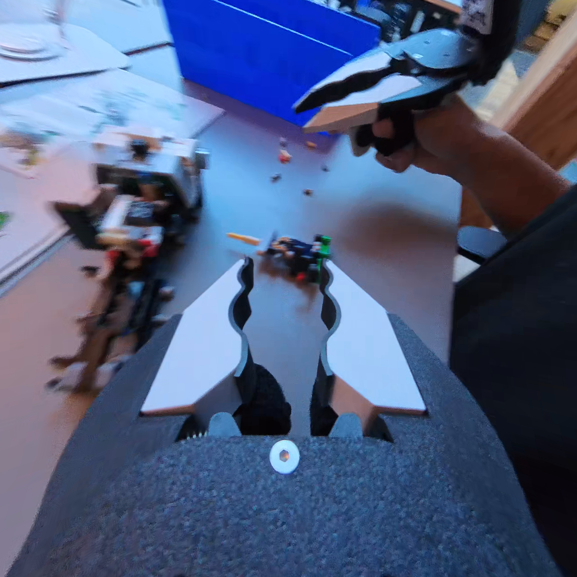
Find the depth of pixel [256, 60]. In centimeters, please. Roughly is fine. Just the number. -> 34
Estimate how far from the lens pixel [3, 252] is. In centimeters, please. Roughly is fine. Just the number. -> 19
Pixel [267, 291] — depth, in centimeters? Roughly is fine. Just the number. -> 22
